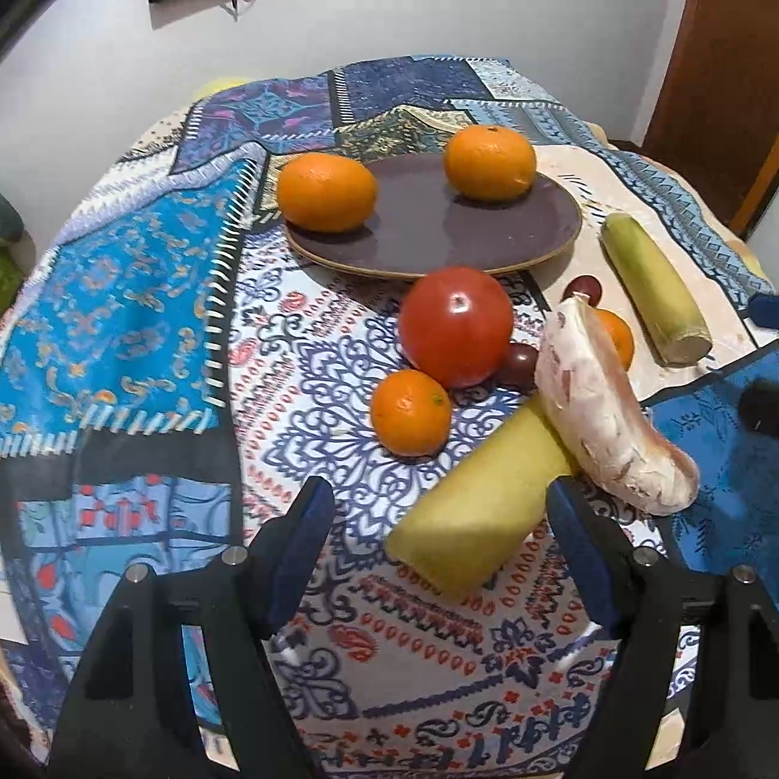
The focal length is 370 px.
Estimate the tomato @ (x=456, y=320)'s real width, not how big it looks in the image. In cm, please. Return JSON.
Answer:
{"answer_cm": 4}
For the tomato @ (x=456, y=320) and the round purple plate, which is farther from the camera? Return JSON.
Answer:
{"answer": "round purple plate"}
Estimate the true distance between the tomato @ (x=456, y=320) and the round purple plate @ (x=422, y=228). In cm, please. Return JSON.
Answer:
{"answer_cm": 12}
